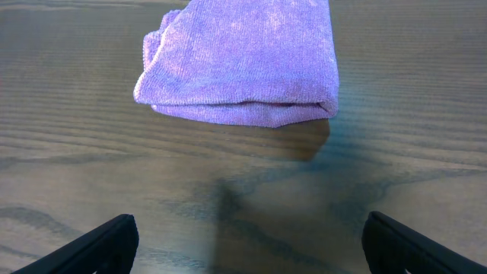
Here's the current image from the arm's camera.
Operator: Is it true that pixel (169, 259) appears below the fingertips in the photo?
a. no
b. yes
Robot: b
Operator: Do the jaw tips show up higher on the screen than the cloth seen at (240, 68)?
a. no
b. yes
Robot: a
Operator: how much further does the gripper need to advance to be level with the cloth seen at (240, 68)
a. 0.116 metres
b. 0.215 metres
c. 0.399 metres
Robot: a
